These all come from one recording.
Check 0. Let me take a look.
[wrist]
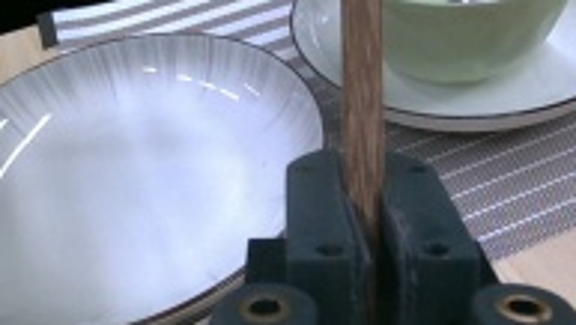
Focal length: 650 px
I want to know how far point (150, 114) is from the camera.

338 mm or so.

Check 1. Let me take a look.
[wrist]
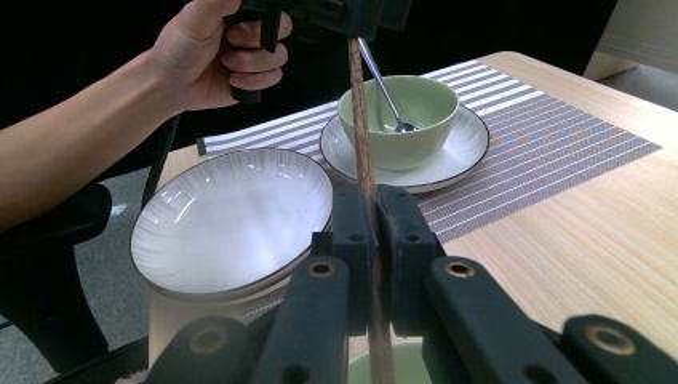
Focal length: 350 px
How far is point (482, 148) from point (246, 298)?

Best guess: 268 mm.

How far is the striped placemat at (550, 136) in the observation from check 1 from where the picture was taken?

The striped placemat at (550, 136) in the observation from check 1 sits about 398 mm away.

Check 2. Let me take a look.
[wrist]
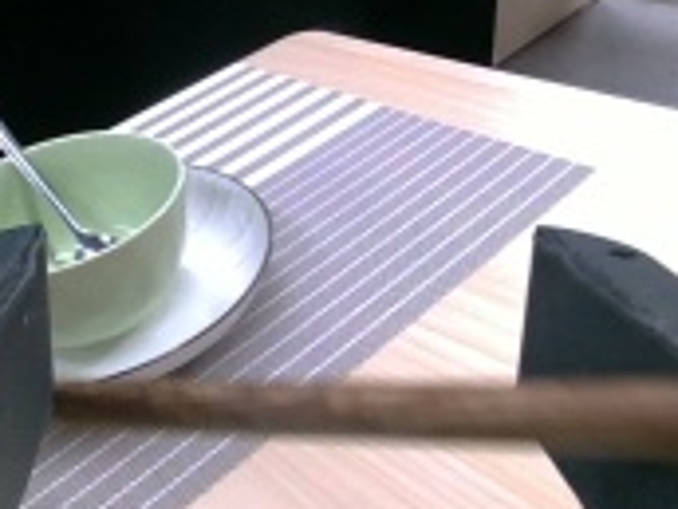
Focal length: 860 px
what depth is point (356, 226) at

465 mm from the camera.

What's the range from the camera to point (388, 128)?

546 mm or so.

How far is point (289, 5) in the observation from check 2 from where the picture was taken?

The camera is 1829 mm from point (289, 5) in the observation from check 2.

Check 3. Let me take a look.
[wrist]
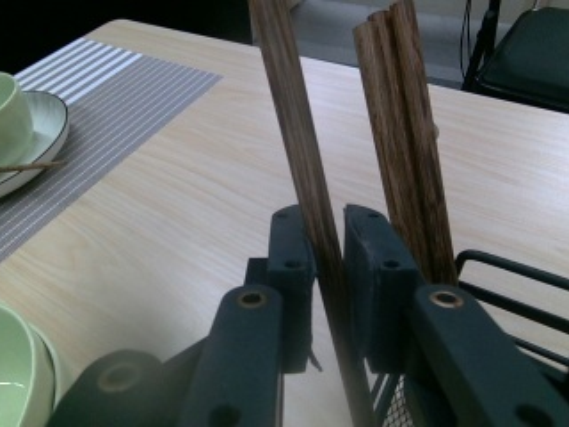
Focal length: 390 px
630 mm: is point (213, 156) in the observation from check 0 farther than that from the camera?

no

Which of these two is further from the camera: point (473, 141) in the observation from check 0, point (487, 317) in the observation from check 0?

That's point (473, 141) in the observation from check 0.

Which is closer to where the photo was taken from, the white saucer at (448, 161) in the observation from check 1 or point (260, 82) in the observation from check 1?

Point (260, 82) in the observation from check 1 is the nearer one.

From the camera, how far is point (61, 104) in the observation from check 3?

It's roughly 430 mm from the lens.

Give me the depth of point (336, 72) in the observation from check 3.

460 mm or so.

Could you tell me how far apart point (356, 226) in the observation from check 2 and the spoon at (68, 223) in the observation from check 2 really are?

That's roughly 152 mm.

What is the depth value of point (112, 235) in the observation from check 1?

About 1338 mm.

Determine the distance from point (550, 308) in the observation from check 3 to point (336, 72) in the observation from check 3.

My estimate is 333 mm.

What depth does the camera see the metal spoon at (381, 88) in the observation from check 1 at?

Its depth is about 397 mm.

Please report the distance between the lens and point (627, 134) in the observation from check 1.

Depth: 384 mm.

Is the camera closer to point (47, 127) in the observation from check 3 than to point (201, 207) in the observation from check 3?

no

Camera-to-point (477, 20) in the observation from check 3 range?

It's roughly 1292 mm from the lens.

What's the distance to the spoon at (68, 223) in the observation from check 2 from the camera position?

Estimated at 420 mm.

